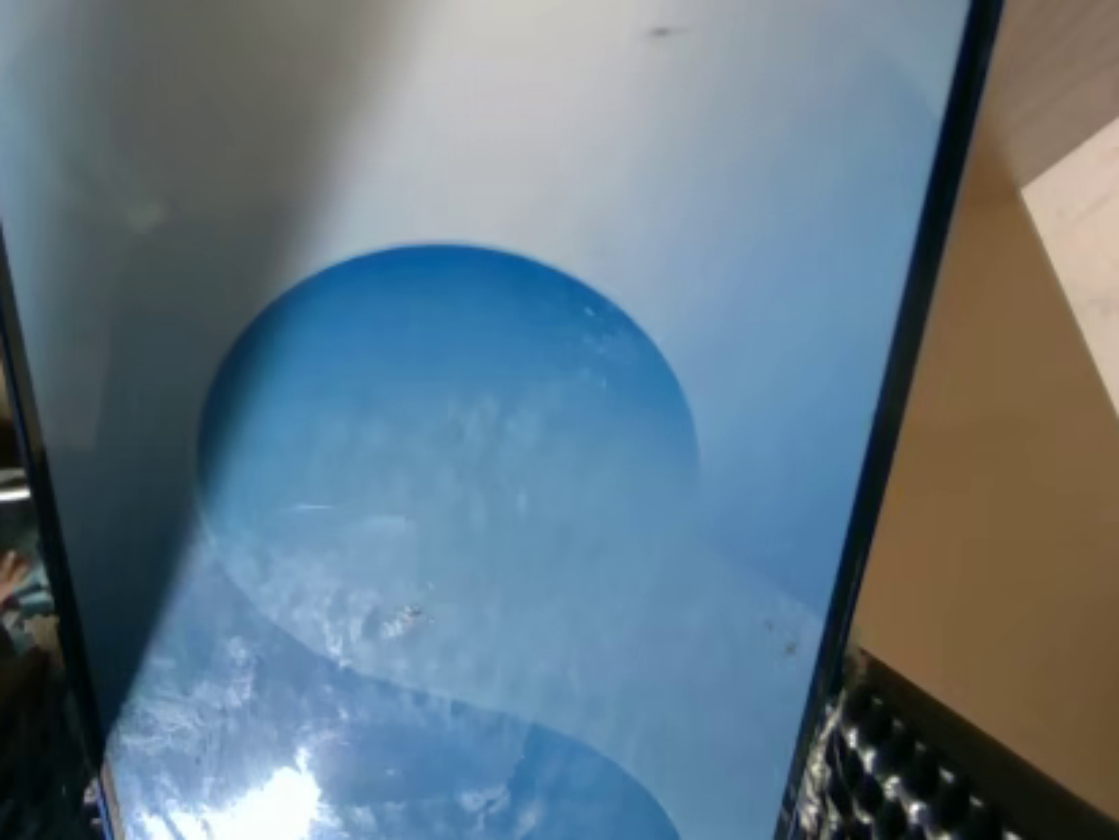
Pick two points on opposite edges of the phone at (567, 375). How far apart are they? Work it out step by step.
Actual size ≈ 7.4 cm
Opposite edges: (9, 375), (908, 375)
Size in the image = 908 - 9 = 899 px
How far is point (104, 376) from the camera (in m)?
0.073
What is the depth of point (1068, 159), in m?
0.710
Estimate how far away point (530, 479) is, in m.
0.075
